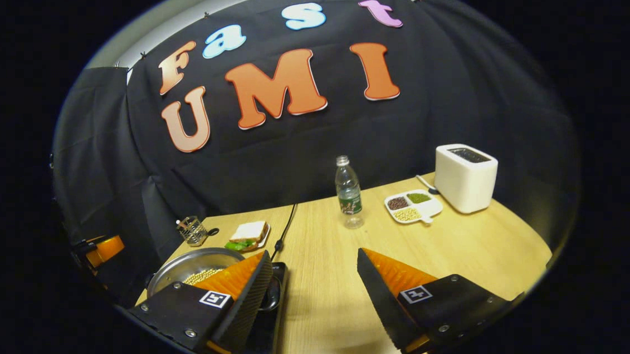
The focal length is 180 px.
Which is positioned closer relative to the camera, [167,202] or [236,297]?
[236,297]

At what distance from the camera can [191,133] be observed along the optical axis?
0.645 metres

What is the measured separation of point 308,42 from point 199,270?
949 mm

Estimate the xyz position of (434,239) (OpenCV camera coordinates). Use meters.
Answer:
(0.285, 0.168, 0.330)

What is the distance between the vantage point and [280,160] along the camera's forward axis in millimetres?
696

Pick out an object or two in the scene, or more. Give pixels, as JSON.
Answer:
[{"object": "induction cooktop", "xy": [264, 338]}]

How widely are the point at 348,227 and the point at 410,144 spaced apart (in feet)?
1.681

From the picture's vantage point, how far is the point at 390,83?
1.959 feet

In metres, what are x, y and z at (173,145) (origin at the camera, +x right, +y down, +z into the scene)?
(-0.693, -0.174, 0.655)

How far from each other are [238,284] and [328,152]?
0.643 meters

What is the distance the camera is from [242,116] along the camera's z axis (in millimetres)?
627

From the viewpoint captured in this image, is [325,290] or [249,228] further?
[249,228]

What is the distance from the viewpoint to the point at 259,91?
59.1 cm

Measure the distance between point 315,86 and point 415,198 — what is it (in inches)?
22.45

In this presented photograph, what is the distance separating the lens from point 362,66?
1.867 feet

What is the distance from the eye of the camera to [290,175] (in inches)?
28.41

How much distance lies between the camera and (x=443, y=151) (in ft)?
1.396

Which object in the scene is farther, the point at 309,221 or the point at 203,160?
the point at 203,160
